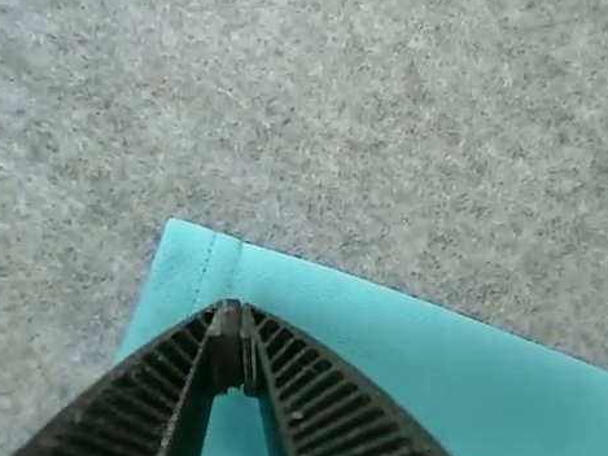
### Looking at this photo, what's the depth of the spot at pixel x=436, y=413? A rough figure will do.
about 15 centimeters

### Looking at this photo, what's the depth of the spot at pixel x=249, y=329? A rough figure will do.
about 12 centimeters

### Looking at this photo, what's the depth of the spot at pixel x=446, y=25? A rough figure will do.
about 18 centimeters

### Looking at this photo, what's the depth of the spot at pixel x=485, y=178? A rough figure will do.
about 17 centimeters

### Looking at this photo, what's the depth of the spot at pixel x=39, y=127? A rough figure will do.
about 15 centimeters

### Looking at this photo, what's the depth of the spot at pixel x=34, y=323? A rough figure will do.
about 14 centimeters

